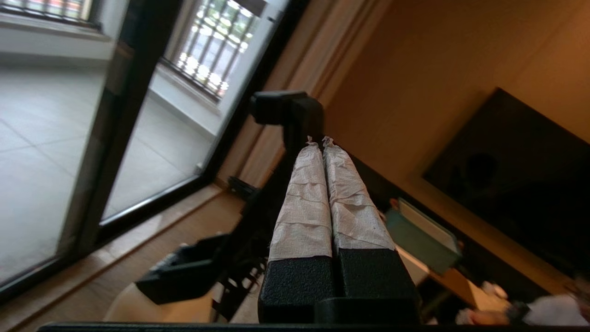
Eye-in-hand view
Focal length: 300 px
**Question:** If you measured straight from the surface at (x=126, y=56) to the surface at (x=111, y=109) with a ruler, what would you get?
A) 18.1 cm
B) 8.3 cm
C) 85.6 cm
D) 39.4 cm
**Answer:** A) 18.1 cm

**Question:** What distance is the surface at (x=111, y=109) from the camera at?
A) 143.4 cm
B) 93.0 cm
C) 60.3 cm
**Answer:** B) 93.0 cm

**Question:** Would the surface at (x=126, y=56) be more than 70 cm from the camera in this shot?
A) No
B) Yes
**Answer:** B) Yes

